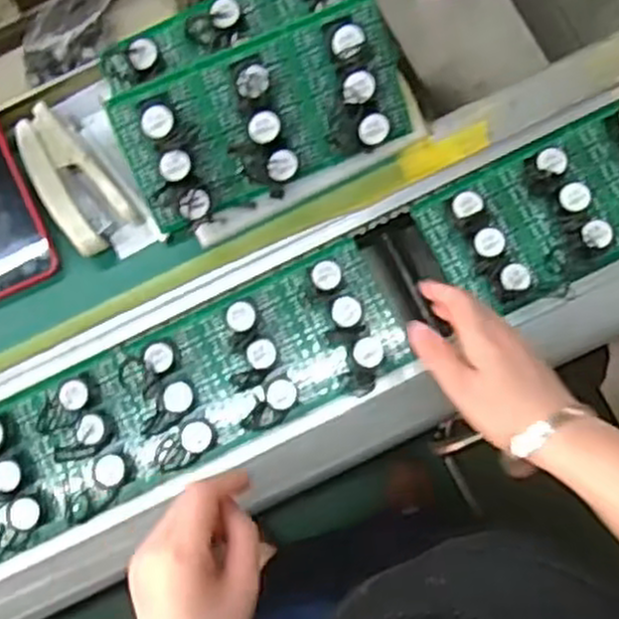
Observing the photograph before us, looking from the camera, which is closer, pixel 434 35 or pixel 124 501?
pixel 124 501

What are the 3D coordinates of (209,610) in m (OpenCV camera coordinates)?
(-0.053, 0.157, 0.410)

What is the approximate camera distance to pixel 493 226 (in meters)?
0.603

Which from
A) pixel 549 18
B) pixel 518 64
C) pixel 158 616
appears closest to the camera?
pixel 158 616

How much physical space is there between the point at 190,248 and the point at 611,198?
319 mm

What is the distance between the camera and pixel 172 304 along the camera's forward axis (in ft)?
1.933

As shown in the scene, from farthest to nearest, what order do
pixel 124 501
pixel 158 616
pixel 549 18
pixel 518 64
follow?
pixel 549 18 > pixel 518 64 > pixel 124 501 > pixel 158 616

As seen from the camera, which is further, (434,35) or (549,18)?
(549,18)

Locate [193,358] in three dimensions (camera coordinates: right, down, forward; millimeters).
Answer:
(-87, 36, 582)

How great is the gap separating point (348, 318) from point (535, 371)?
0.149 m

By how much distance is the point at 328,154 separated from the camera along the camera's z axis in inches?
22.76

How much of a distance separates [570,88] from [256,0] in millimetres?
244

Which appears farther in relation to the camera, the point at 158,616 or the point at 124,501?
the point at 124,501

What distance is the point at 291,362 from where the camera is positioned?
23.06 inches

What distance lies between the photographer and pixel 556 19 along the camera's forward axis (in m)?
0.854

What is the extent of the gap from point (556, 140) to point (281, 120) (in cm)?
21.6

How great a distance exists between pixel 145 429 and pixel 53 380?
0.080 meters

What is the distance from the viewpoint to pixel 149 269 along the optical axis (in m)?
0.598

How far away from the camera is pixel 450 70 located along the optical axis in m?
0.723

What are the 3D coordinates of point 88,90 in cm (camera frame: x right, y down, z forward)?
(-17.6, -17.5, 61.0)

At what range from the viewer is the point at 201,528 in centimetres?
41.8

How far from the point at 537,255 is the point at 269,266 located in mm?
198

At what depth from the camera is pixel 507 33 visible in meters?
0.730
